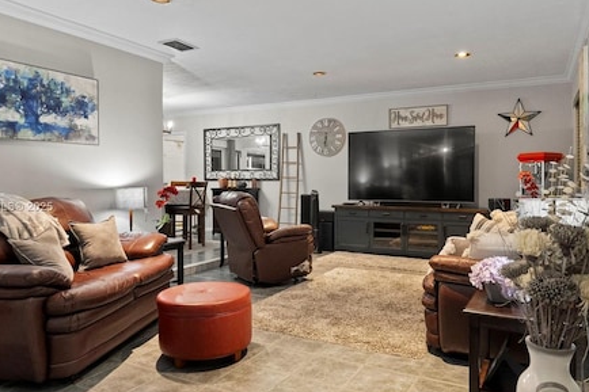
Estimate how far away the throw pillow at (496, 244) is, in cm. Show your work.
Edges: (468, 249), (517, 247)
Physical size ≈ 28.2 cm
Size in the image = sqrt((517 - 468)^2 + (249 - 247)^2) = 49 px
Focal length ≈ 440 px
Depth = focal length * physical size / size in the image = 440 * 28.2 / 49 = 253.2 cm
